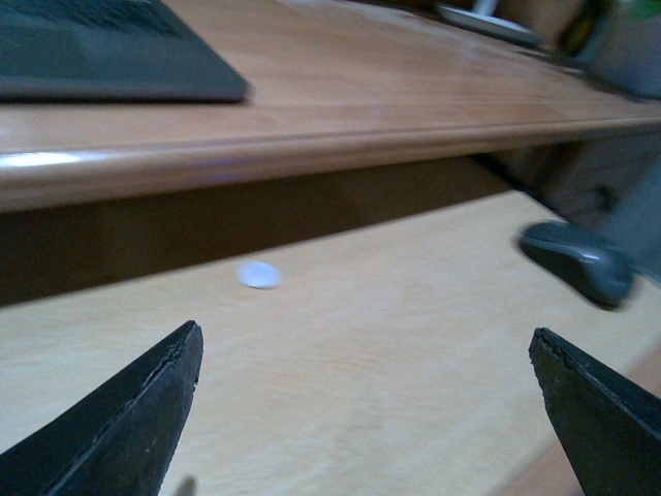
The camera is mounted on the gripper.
> Which is the more faraway one, the spot at (430,265) or the spot at (245,287)? Reply in plain English.
Of the pair the spot at (430,265) and the spot at (245,287), the one farther out is the spot at (430,265).
> Is the spot at (181,149) further away from the camera than the spot at (224,273)? (yes/no)
No
> What distance separates the spot at (59,471) from the camera? Reply in plain English.
Looking through the camera, the spot at (59,471) is about 5.7 cm away.
